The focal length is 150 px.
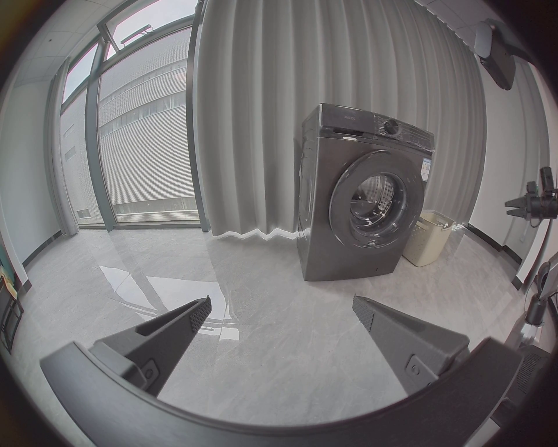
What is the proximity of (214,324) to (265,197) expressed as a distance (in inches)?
33.24

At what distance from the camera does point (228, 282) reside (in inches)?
31.27

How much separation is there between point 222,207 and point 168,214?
76.1 centimetres

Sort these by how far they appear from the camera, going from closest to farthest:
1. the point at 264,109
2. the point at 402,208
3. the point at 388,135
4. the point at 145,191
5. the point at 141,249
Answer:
the point at 388,135 → the point at 402,208 → the point at 264,109 → the point at 141,249 → the point at 145,191

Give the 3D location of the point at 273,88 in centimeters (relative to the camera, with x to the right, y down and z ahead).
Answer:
(-2.8, -86.9, 77.8)

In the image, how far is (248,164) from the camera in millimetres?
1023

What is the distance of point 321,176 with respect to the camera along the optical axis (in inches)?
21.24

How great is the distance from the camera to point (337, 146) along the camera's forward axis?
0.49m

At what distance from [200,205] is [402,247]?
1475 millimetres

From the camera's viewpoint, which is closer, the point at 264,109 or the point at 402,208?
the point at 402,208

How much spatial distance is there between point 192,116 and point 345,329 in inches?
62.64

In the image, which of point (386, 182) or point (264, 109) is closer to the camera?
point (386, 182)

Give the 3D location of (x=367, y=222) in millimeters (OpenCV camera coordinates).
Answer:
(469, -3, 724)

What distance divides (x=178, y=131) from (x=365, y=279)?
5.780 ft

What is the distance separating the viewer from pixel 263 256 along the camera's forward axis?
1.01 metres

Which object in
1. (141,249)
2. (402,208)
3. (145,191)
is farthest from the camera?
(145,191)

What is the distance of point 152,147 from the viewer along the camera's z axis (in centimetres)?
104.9

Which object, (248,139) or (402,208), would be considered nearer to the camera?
(402,208)

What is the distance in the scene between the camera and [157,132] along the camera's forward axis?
3.258ft

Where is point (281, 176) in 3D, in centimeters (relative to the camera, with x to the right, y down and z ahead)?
(2.0, -33.3, 106.1)

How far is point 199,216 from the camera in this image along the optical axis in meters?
1.23

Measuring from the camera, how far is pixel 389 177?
0.56 m

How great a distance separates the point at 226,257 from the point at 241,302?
39.0 cm
